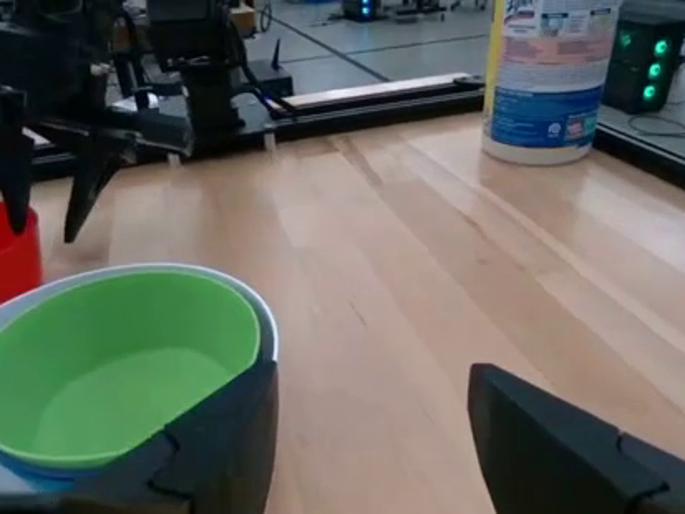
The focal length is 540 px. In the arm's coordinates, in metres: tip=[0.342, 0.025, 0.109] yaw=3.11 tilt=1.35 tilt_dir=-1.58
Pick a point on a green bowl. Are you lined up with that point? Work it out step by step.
Green bowl: pixel (116, 355)
Spot straight below the gripper: below the image
Error right in the image ≈ -0.138 m
Error up in the image ≈ 0.147 m
Image right, in the arm's axes = (cos(yaw), sin(yaw)) = (cos(3.11), sin(3.11)) = (-1.000, 0.032)
Image up, in the arm's axes = (-sin(yaw), cos(yaw)) = (-0.032, -1.000)
Move = error right × image right + error up × image up = -0.138 × (-1.000, 0.032) + 0.147 × (-0.032, -1.000) = (0.133, -0.151) m
New position = tip + move = (0.342, 0.025) + (0.133, -0.151) = (0.475, -0.126) m
Length of the move = √(0.133² + (-0.151)²) = 0.201 m
Lined up (within 0.02 m)? 0.201 ≥ 0.02, so no
